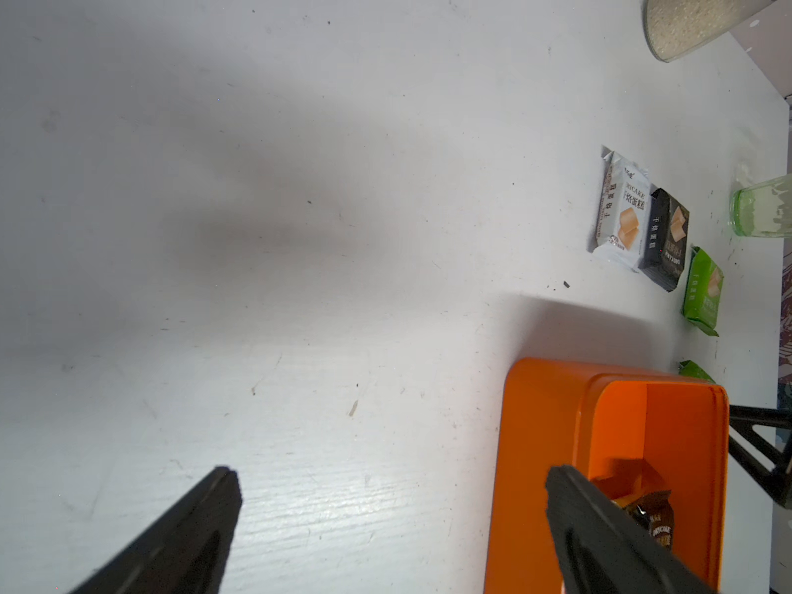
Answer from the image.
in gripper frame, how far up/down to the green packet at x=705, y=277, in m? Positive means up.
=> -0.055
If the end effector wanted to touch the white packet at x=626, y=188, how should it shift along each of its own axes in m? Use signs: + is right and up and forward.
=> 0.190, 0.035, 0.218
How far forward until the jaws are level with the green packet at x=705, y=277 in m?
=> 0.250
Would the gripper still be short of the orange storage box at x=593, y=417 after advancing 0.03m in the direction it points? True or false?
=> true
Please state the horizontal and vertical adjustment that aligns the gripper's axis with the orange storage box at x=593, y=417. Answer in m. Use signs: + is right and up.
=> 0.101, -0.043
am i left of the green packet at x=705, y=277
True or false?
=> true
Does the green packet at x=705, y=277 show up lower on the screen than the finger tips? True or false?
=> false
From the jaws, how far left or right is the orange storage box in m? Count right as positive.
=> 0.101
